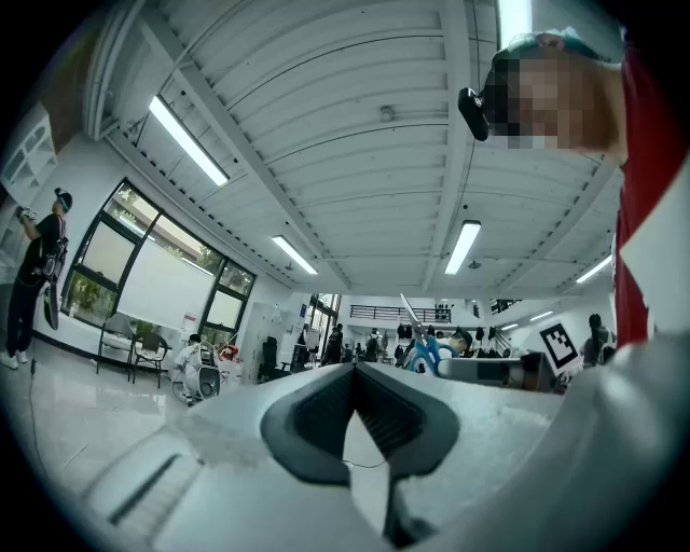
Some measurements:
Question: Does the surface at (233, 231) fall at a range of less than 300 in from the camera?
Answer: Yep

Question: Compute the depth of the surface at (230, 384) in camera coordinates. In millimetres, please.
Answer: 2287 mm

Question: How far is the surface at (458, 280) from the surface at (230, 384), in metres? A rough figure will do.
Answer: 5.04 m

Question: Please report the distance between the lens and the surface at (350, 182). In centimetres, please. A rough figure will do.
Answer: 162 cm

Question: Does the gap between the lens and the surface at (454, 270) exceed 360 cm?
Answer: Nope

